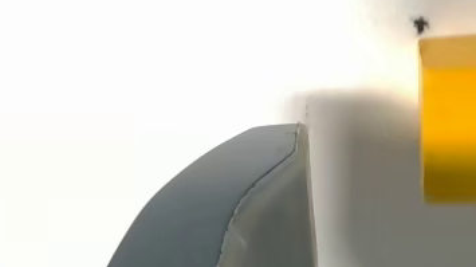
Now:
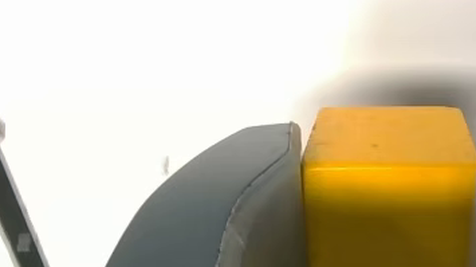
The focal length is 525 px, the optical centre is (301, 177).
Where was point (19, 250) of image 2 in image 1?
out of view
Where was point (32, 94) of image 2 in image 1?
out of view
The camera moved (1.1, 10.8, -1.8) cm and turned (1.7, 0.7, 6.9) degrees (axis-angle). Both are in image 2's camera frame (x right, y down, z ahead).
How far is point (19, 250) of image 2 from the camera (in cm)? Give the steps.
Match in image 1: out of view, so can't triangulate
Depth by eye ≈ 31.2 cm
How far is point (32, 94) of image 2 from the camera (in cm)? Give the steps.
Match in image 1: out of view, so can't triangulate
Depth by eye ≈ 26.5 cm
